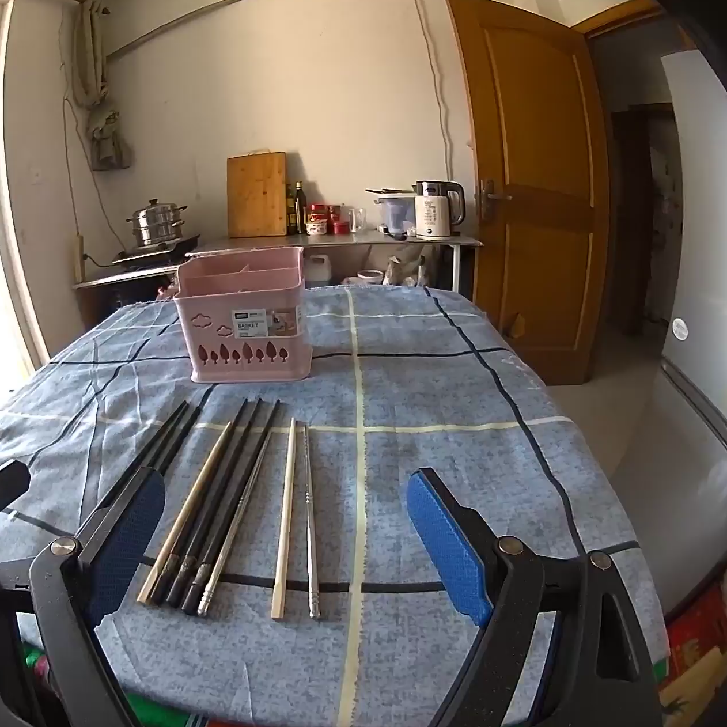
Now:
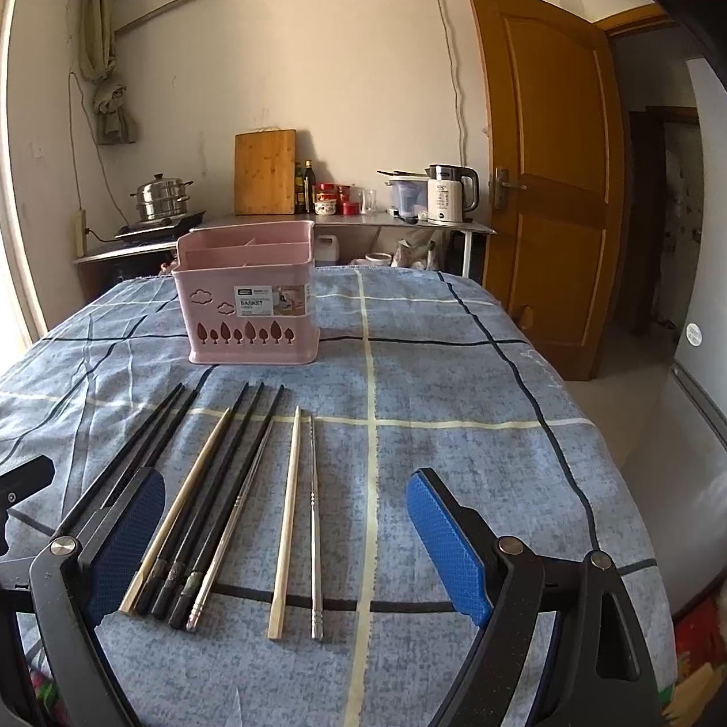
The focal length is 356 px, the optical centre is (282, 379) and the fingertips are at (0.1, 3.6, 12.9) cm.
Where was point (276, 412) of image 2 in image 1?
[273, 424]
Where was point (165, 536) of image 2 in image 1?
[177, 535]
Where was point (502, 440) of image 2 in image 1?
[482, 440]
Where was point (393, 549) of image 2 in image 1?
[381, 538]
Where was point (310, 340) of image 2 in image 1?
[303, 358]
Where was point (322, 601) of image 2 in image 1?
[319, 584]
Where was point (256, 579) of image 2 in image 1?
[259, 568]
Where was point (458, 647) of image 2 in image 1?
[443, 622]
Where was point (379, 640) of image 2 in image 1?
[371, 617]
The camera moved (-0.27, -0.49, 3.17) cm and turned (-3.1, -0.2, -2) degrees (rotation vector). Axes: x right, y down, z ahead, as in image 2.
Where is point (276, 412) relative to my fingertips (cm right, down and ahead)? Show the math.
Same point in image 1: (273, 424)
Lens distortion: small
Without the rotation = (273, 424) rotated by (3.1, 0.2, 2) degrees = (273, 404)
Disparity in y = 404 - 412 = -8 px, too small to triangulate
Depth by eye: about 31.0 cm
Right of the camera = (x - centre x) * depth / focal length = (276 - 282) * 31.0 / 356 = -0.5 cm
Down from the camera = (y - centre y) * depth / focal length = (412 - 379) * 31.0 / 356 = 2.9 cm
From the fingertips = (right, down, depth) - fingertips = (-0.5, 2.9, 31.0) - (0.1, 3.6, 12.9) = (-0.6, -0.7, 18.1) cm
Is that point where the fingertips would close? no
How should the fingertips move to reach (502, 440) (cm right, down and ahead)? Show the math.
Same point in image 1: (482, 440)
Lens distortion: too large to triangulate
Depth by eye: about 24.6 cm
Right of the camera: about 17.9 cm
Down from the camera: about 5.0 cm
From the fingertips = (right, down, depth) - fingertips = (17.9, 5.0, 24.6) - (0.1, 3.6, 12.9) = (17.8, 1.4, 11.7) cm
Is that point where the fingertips would close? no
